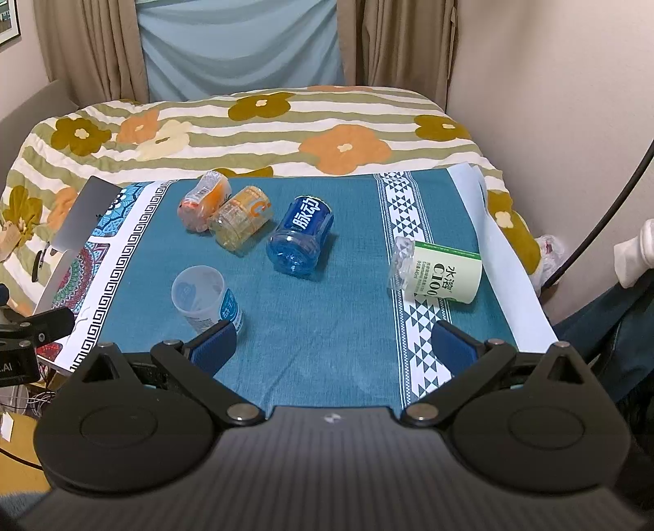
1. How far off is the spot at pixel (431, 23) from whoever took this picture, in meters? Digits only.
1.131
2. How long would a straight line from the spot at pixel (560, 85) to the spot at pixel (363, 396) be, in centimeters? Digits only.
95.5
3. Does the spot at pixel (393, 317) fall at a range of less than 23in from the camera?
yes
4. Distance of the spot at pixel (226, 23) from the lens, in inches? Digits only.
46.8
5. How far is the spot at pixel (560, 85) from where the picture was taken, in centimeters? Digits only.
60.3
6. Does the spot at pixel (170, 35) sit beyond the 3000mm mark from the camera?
no
